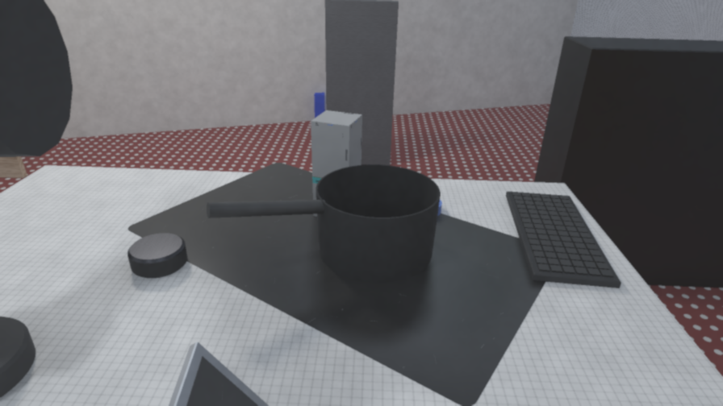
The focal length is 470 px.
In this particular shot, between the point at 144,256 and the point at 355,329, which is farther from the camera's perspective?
the point at 144,256

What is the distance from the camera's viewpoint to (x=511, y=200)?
963 mm

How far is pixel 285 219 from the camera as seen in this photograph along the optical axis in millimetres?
901

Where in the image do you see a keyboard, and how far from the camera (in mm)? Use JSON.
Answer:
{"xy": [558, 241], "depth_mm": 822}

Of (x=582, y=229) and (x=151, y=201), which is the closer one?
(x=582, y=229)

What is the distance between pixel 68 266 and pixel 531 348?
2.308ft

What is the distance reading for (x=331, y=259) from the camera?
2.462ft

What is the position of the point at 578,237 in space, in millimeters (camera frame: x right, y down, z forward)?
(381, 60, 835)

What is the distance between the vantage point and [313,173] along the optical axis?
0.872 metres

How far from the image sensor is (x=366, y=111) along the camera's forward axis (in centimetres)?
280.6

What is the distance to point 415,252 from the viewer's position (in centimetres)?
72.7

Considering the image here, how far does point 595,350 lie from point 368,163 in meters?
2.397

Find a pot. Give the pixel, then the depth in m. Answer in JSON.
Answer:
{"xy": [362, 236], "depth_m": 0.694}

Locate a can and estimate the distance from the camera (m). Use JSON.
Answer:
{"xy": [157, 255], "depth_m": 0.722}

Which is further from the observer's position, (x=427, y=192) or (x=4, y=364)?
(x=427, y=192)

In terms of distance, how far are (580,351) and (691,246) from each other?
1.558 metres

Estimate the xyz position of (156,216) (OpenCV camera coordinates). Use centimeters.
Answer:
(-38.8, 2.5, 90.1)

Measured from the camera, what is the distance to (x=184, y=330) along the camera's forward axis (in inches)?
24.81

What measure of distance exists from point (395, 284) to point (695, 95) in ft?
4.653

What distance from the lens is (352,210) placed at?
2.886 feet
